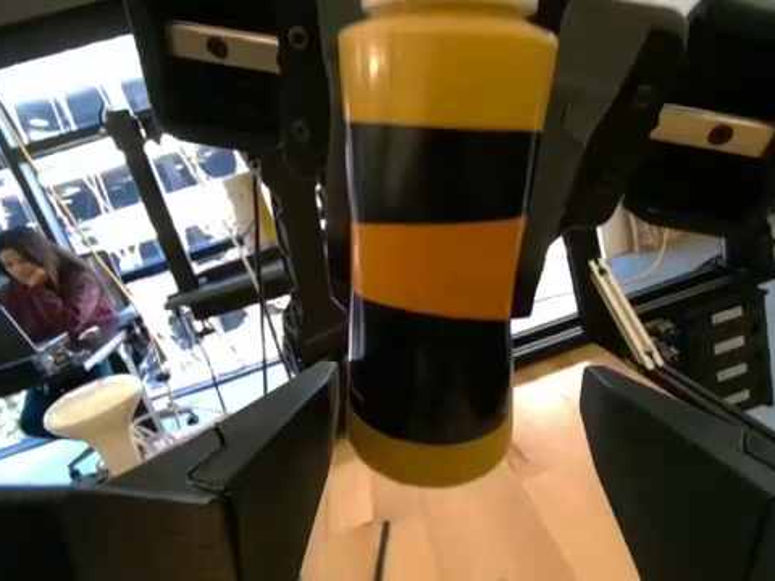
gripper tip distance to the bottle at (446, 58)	6.5 centimetres.
